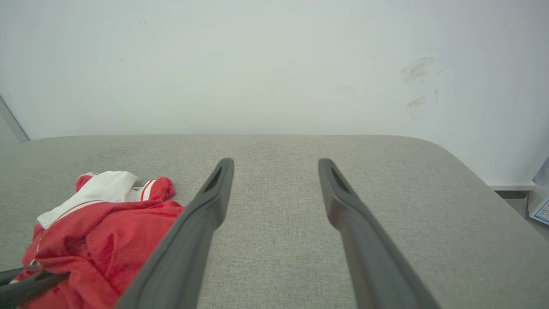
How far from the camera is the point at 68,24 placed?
21.16 inches

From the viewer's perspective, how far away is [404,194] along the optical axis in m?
0.301

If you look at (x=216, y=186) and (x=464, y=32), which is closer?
(x=216, y=186)

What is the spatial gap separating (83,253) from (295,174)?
266 mm

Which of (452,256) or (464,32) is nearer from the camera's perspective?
(452,256)

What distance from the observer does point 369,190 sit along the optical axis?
309mm

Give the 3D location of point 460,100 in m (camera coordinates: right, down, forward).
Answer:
(0.521, -0.152, 0.573)

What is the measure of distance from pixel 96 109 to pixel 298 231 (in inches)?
31.10

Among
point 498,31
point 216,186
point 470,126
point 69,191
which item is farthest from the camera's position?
point 470,126

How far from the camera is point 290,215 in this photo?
0.270m

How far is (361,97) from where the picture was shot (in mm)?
592

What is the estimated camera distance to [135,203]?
0.226m

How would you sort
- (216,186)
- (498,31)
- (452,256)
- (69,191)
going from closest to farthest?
1. (216,186)
2. (452,256)
3. (69,191)
4. (498,31)

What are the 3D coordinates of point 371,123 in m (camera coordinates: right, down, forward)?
(0.290, -0.094, 0.629)

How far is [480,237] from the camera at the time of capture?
0.790 ft

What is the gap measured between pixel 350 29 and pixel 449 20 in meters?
0.234

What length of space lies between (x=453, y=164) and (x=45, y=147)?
0.887m

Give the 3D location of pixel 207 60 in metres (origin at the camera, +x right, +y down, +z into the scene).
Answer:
(-0.183, -0.258, 0.568)

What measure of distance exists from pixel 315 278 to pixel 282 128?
49.7 centimetres

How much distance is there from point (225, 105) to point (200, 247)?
0.608 meters

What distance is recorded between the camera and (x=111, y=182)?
0.889 ft

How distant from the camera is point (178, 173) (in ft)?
1.152

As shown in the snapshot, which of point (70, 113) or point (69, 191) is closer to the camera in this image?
point (69, 191)
